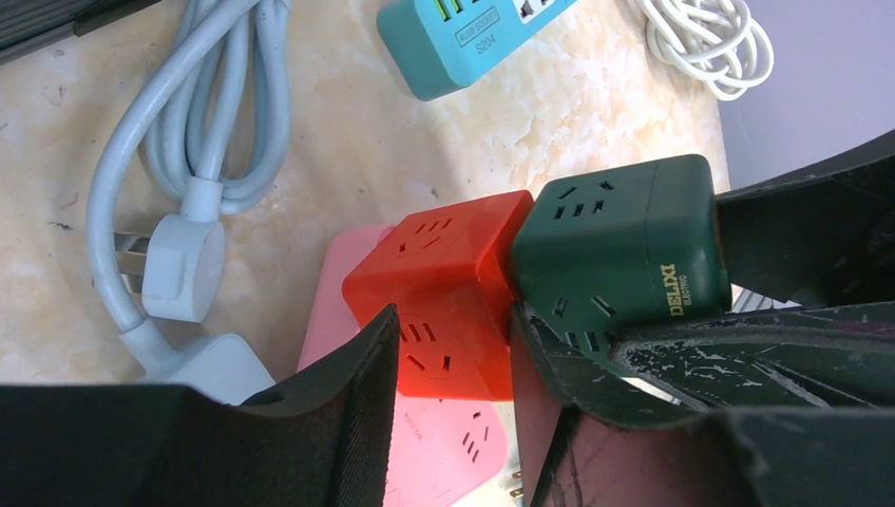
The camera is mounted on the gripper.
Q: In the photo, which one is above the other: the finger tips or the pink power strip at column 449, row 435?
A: The finger tips appear above the pink power strip at column 449, row 435 in the photo.
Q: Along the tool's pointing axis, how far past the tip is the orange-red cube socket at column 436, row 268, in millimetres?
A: 8 millimetres in the pointing direction.
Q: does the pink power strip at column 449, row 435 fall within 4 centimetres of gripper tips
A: Nope.
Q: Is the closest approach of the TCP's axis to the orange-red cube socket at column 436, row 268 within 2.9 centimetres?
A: Yep.
